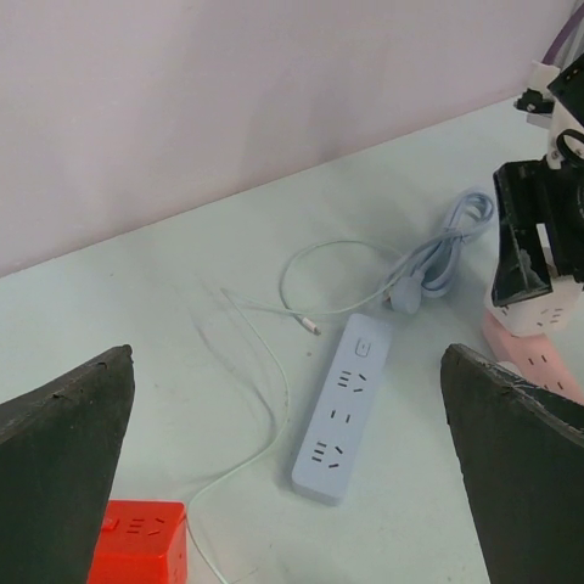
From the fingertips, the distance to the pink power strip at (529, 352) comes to 38.7 centimetres.
